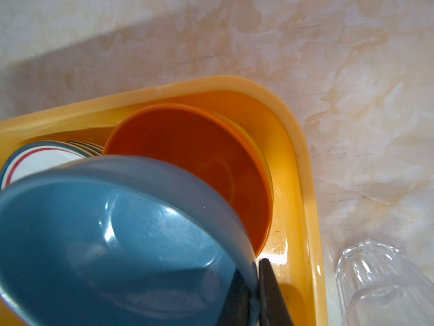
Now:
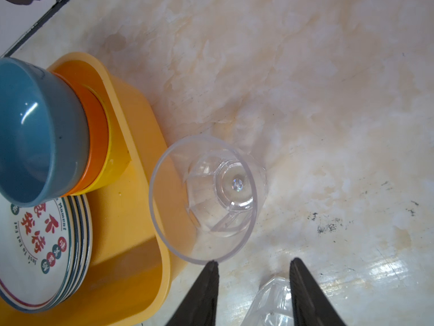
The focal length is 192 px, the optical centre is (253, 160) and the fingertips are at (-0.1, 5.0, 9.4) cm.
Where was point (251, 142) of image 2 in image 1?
[404, 236]
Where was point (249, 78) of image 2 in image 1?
out of view
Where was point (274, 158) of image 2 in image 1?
[426, 264]
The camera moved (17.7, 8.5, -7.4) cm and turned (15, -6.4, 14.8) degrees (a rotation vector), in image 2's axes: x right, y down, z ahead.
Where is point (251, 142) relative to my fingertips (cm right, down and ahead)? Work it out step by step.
Same point in image 1: (404, 236)
Lens distortion: small
Without the rotation = (404, 236) rotated by (-15, 6.4, -14.8) degrees = (493, 257)
Shift in x = 493 - 251 = 242 px
Pixels from centre = 493 - 253 = 240 px
Depth = (focal length * move right - pixels from centre * move ahead) / shift = (192 * 17.7 - 240 * (-7.4)) / 242 = (3398.4 - (-1776)) / 242 = 5174.4 / 242 = 21.4 cm
Right of the camera ≈ -0.3 cm
Down from the camera ≈ -1.8 cm
Offset = (right, down, depth) - fingertips = (-0.3, -1.8, 21.4) - (-0.1, 5.0, 9.4) = (-0.2, -6.8, 12.0) cm
If I closed now, would that point be between the fingertips? no
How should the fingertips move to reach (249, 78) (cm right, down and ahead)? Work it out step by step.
Same point in image 1: out of view, so can't triangulate
Estimated depth ≈ 21.5 cm
Right of the camera ≈ -0.4 cm
Down from the camera ≈ -8.5 cm
Offset = (right, down, depth) - fingertips = (-0.4, -8.5, 21.5) - (-0.1, 5.0, 9.4) = (-0.3, -13.5, 12.1) cm
If I closed now, would that point be between the fingertips? no
